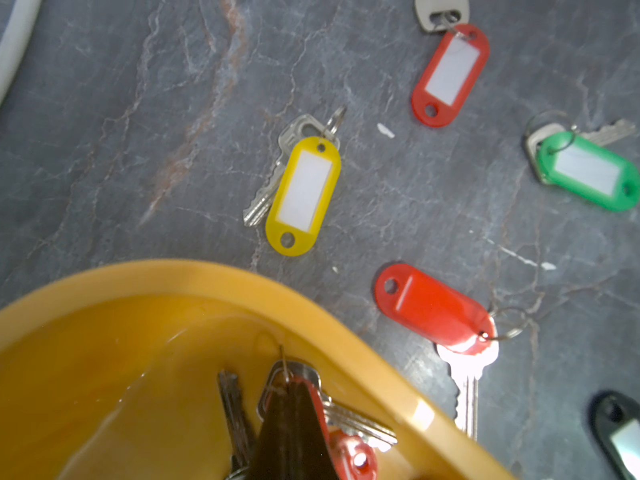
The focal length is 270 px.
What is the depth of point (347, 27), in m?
0.12
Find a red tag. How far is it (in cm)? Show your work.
Pixel: (461, 57)
Endpoints: (424, 123), (477, 28)
Apparent size = sqrt((477 - 424)^2 + (123 - 28)^2) = 109 px
Actual size ≈ 5.1 cm
Distance from the camera = focal length * actual size / apparent size = 270 * 5.1 / 109 = 12.6 cm
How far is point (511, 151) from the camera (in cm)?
12.2
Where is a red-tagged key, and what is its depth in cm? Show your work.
Pixel: (426, 305)
Endpoints: (377, 279), (480, 335)
Apparent size = sqrt((480 - 377)^2 + (335 - 279)^2) = 117 px
Actual size ≈ 4.5 cm
Distance from the camera = focal length * actual size / apparent size = 270 * 4.5 / 117 = 10.4 cm
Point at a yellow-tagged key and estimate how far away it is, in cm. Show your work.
Pixel: (306, 189)
Endpoints: (282, 254), (324, 139)
Apparent size = sqrt((324 - 282)^2 + (254 - 139)^2) = 122 px
Actual size ≈ 4.9 cm
Distance from the camera = focal length * actual size / apparent size = 270 * 4.9 / 122 = 10.8 cm
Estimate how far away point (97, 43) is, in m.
0.12
